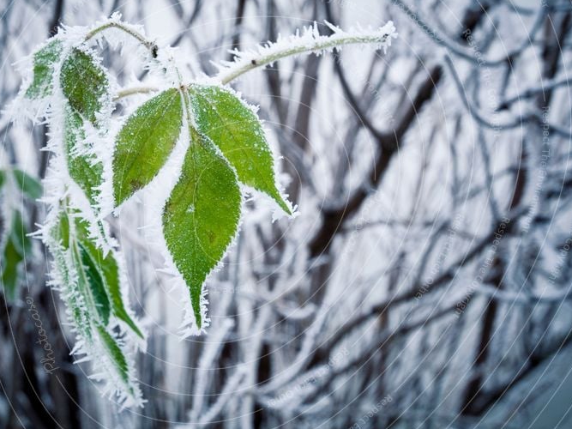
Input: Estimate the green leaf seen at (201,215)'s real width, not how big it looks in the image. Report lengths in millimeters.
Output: Roughly 25 mm.
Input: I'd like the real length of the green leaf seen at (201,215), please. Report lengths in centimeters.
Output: Roughly 6 cm.
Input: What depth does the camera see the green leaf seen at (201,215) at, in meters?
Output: Roughly 0.26 m.
